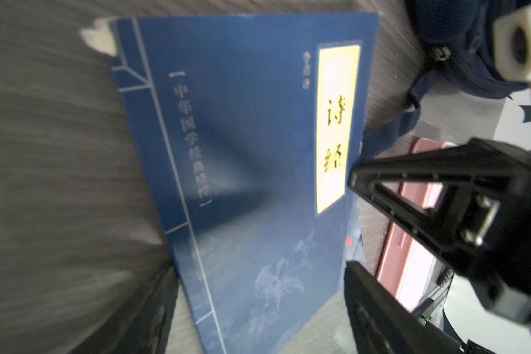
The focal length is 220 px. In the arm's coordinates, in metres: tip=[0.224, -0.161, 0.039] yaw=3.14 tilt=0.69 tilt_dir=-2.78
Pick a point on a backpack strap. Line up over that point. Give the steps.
Backpack strap: pixel (379, 139)
Going straight down, the gripper lands at: (243, 263)
Offset right in the picture ≈ 0.130 m
Offset up in the picture ≈ 0.041 m
Picture right, in the arm's axes = (cos(yaw), sin(yaw)) = (cos(3.14), sin(3.14)) = (-1.000, 0.002)
Picture up, in the arm's axes = (-sin(yaw), cos(yaw)) = (-0.002, -1.000)
Move = offset right × picture right + offset up × picture up = 0.130 × (-1.000, 0.002) + 0.041 × (-0.002, -1.000) = (-0.130, -0.041) m
Goal = tip + move = (0.224, -0.161) + (-0.130, -0.041) = (0.094, -0.202) m
Distance to move = √((-0.130)² + (-0.041)²) = 0.136 m
Already lined up (within 0.02 m)? 0.136 ≥ 0.02, so no
